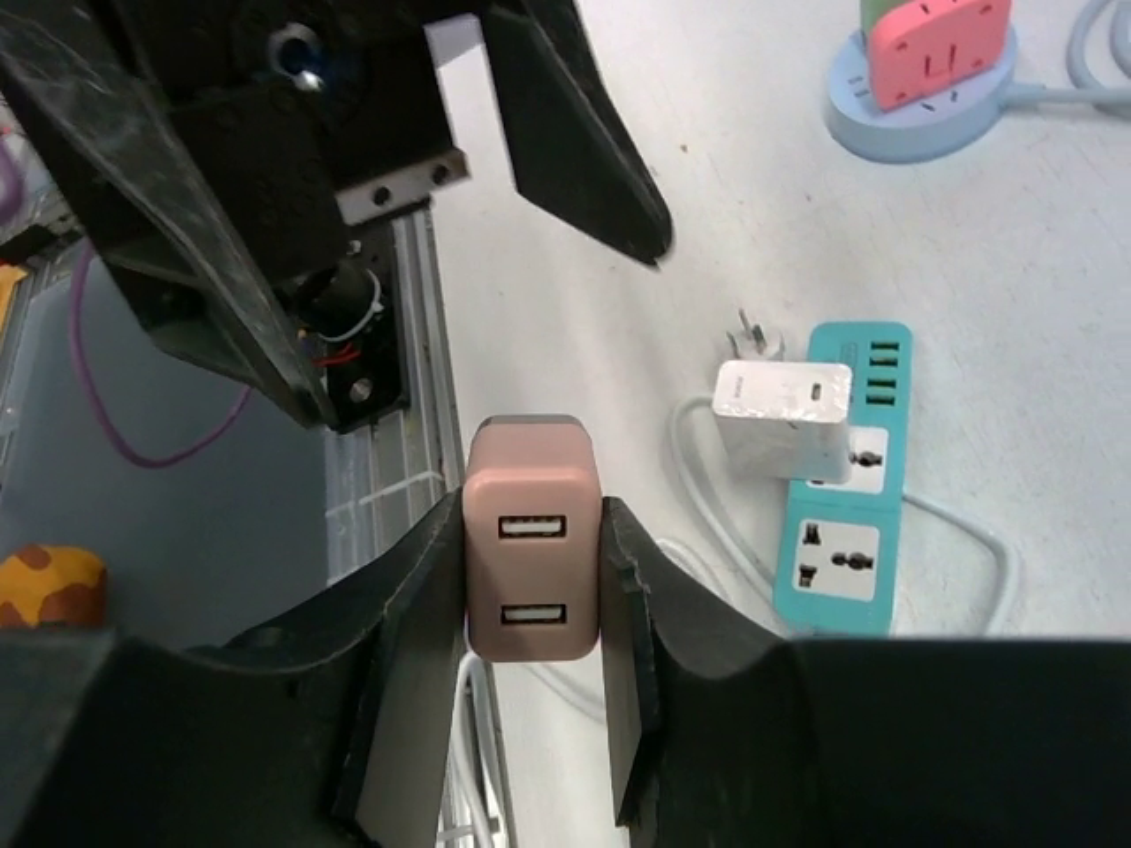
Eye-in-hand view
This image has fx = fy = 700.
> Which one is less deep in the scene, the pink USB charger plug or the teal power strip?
The pink USB charger plug
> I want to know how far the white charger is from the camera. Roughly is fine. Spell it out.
Twenty-eight centimetres
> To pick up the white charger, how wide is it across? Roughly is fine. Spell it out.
Five centimetres
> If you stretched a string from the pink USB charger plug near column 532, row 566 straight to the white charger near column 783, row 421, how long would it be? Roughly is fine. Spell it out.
Eighteen centimetres
